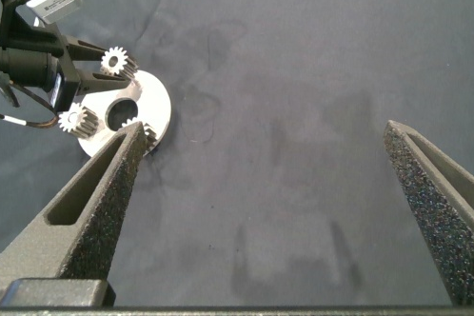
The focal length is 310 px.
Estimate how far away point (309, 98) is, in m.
0.387
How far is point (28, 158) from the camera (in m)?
0.441
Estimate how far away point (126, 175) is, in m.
0.103
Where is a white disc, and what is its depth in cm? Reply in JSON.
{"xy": [149, 96], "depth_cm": 42.4}
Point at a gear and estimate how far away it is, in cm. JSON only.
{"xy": [77, 121], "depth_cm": 40.1}
